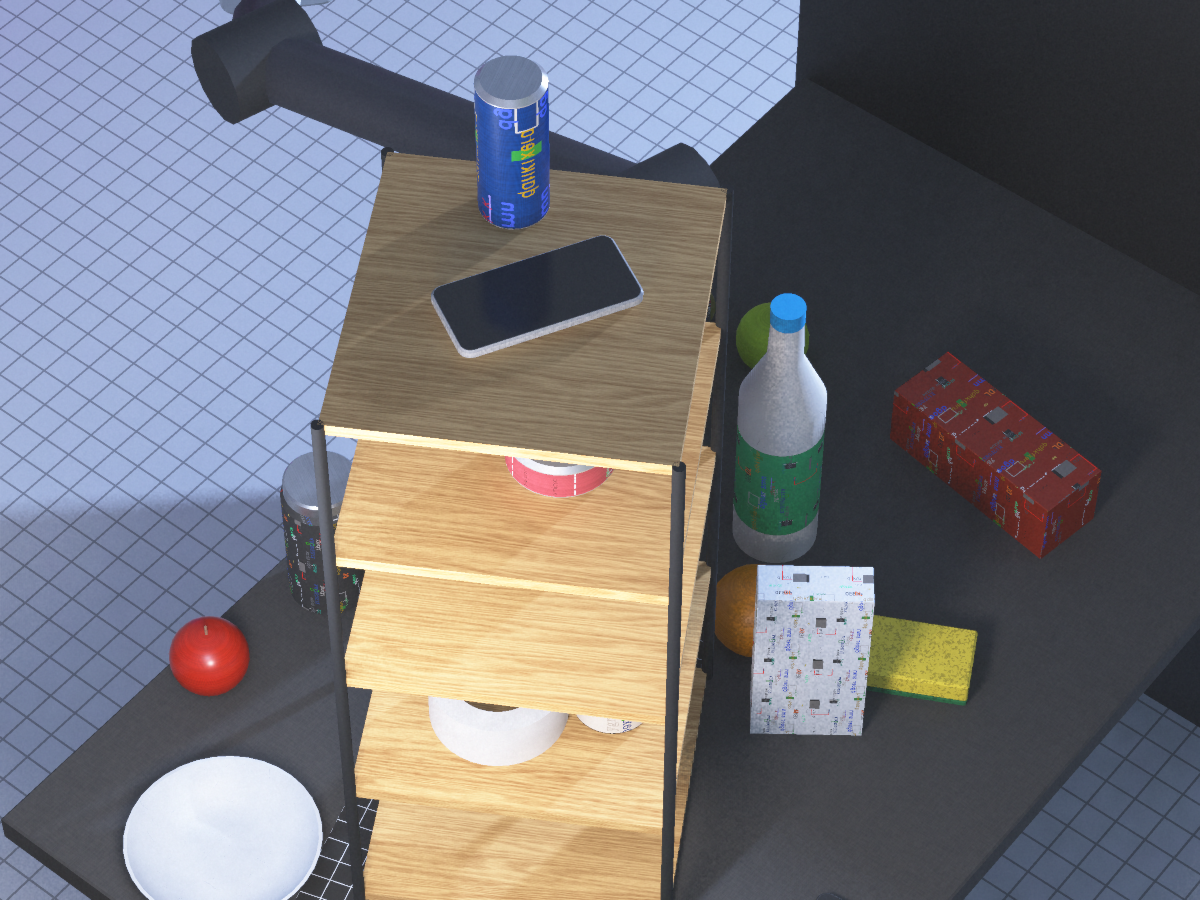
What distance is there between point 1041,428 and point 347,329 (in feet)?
2.86

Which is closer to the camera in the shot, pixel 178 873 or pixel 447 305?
pixel 447 305

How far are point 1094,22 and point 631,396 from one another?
0.93m

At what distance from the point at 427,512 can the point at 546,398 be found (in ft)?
0.58

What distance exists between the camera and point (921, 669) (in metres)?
3.19

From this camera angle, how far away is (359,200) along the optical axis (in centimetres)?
443.0

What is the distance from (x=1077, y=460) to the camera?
3.28 meters

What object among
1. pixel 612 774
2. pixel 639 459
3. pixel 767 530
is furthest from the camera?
pixel 767 530

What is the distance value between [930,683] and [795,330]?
1.105 feet

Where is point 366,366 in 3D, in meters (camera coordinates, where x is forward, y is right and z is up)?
(2.628, -0.166, 0.059)

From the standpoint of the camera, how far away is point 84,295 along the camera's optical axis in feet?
14.21

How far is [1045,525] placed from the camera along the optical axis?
3.26m

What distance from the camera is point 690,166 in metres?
3.02

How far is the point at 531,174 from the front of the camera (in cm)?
266.7

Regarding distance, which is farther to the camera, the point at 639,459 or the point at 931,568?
the point at 931,568

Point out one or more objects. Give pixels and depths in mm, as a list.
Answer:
- box (811, 649): 3079 mm
- phone (536, 296): 2659 mm

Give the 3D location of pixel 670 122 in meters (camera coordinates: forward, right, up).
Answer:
(4.514, 0.086, 0.400)

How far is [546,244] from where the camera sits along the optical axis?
2.70 metres
